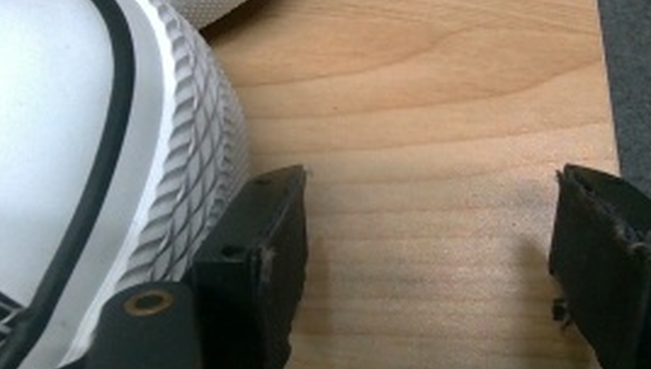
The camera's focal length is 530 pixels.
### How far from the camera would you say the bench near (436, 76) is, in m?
0.133 m

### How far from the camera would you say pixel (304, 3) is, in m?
0.150 m

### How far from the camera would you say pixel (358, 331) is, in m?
0.103 m

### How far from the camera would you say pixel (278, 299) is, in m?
0.072 m

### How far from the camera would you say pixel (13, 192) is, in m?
0.074 m

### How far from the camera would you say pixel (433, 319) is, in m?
0.102 m

